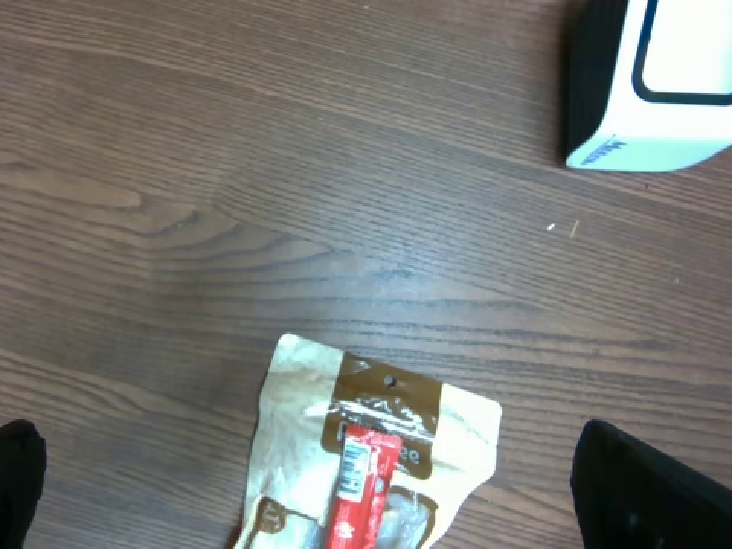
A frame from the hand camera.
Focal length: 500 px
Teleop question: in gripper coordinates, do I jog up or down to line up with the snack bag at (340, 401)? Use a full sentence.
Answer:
In the gripper's frame, pointing straight at the snack bag at (340, 401) requires the gripper to move down.
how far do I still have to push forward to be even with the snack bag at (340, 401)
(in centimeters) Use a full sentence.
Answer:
Measured along the approach axis, the fingertips are short of the snack bag at (340, 401) by 17.5 centimetres.
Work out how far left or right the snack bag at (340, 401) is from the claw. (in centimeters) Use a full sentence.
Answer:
Centering the tool tip on the snack bag at (340, 401) calls for a sideways translation of 2.5 centimetres right.
